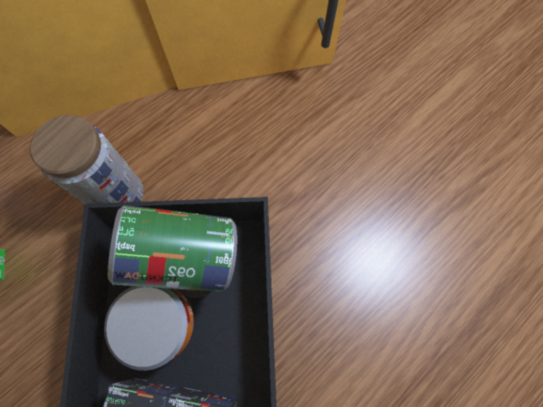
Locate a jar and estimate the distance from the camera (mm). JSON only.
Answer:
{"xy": [83, 162], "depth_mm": 366}

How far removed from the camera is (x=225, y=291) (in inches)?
18.37

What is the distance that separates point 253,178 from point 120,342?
0.817ft

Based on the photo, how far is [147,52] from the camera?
1.601 ft

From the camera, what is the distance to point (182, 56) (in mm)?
499

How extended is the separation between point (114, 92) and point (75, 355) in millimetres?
334

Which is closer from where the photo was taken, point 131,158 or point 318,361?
point 318,361

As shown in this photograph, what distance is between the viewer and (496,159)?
0.528m

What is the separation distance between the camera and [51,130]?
0.376 meters

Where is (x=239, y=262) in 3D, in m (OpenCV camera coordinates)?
(-0.039, 0.072, 0.478)

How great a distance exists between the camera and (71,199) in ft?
1.665

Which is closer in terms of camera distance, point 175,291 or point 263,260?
point 175,291

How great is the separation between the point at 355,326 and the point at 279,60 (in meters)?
0.364

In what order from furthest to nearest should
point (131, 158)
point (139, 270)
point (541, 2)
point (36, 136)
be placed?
point (541, 2) > point (131, 158) > point (36, 136) > point (139, 270)

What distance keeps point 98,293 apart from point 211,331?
135mm

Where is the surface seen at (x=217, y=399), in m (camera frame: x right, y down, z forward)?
(-0.054, 0.198, 0.394)

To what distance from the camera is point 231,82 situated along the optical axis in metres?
0.567

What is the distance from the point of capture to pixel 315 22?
49.2 cm
